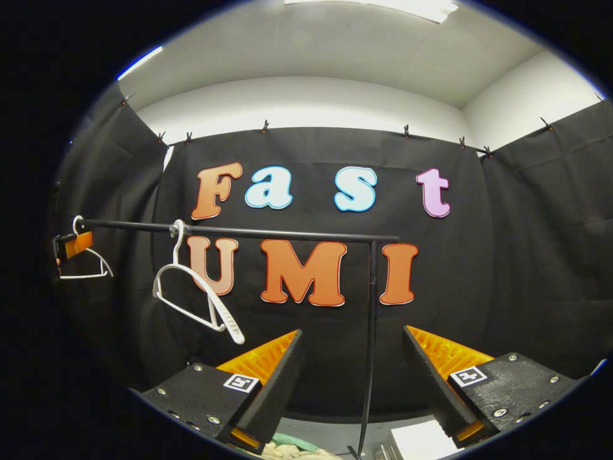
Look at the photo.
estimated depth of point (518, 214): 0.661 metres
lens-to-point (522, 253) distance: 0.607 metres
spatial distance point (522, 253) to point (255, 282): 1.395 metres
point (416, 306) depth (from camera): 0.825 metres
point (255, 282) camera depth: 0.906 metres
